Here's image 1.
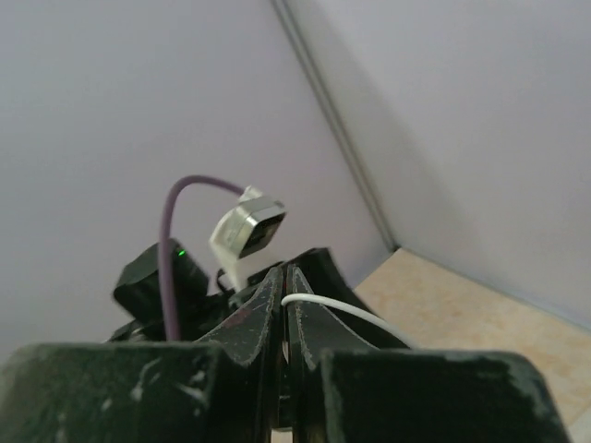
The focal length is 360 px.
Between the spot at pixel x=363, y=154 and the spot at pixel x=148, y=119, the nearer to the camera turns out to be the spot at pixel x=148, y=119.
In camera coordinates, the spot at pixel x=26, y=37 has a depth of 56.4 centimeters.
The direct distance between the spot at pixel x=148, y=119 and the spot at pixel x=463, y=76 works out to 54.2 centimeters.
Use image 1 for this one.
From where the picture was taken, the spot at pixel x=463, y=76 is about 51.6 centimeters away.
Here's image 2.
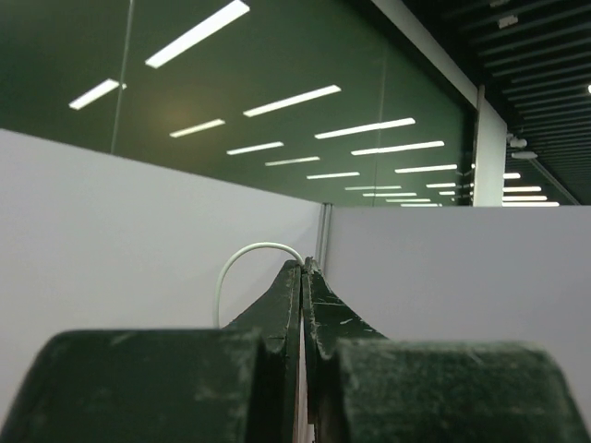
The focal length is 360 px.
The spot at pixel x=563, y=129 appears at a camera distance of 309.1 centimeters.
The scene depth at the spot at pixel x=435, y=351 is 3.3 centimeters.
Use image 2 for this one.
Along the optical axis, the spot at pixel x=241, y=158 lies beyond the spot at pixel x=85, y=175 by 65.5 centimeters.
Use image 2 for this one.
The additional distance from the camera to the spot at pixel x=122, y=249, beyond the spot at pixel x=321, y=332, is 69.6 centimeters.
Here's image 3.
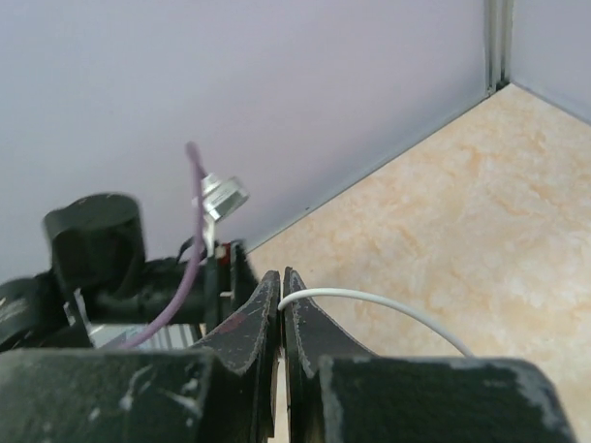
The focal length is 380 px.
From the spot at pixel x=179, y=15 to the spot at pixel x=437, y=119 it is 50.8 centimeters.
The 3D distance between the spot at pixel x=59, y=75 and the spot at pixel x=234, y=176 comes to 28.3 centimeters.
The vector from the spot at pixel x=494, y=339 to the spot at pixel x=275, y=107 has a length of 44.6 centimeters.
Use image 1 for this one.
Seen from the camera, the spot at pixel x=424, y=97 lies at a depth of 60.2 centimeters.
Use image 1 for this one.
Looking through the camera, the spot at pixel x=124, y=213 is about 70.3 centimeters away.
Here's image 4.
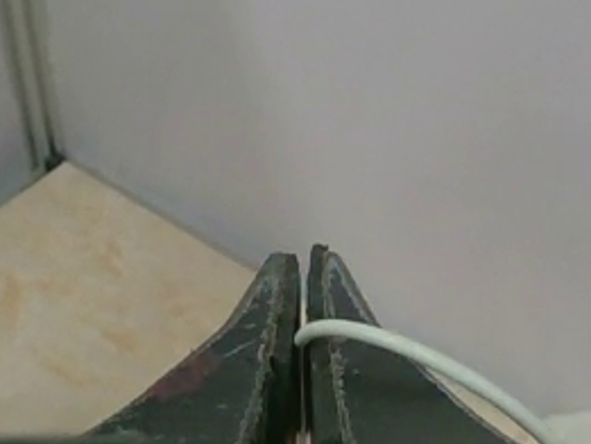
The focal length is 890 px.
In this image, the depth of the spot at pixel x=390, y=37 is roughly 60.9 centimeters.
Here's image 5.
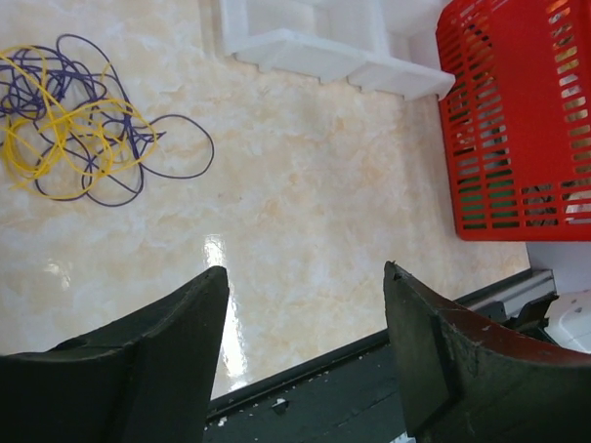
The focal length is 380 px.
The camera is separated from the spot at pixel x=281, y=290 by 42.4 centimeters.
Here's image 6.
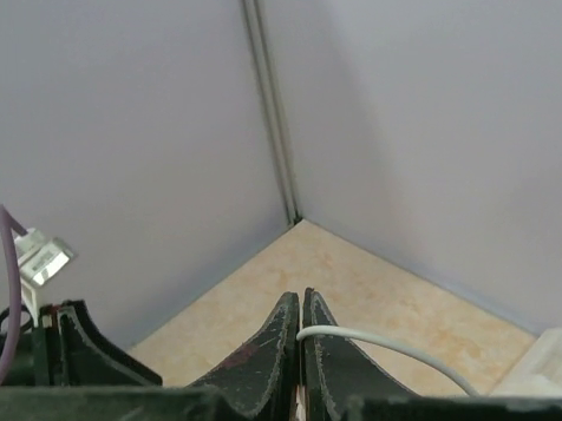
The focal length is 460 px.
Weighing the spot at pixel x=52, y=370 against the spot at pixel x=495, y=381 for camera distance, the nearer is the spot at pixel x=52, y=370.
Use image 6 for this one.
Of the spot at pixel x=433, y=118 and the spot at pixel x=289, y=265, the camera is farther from the spot at pixel x=289, y=265.
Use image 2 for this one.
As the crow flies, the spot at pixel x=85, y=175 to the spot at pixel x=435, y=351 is 82.2 centimeters.
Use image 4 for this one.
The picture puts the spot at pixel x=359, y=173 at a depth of 70.3 centimeters.
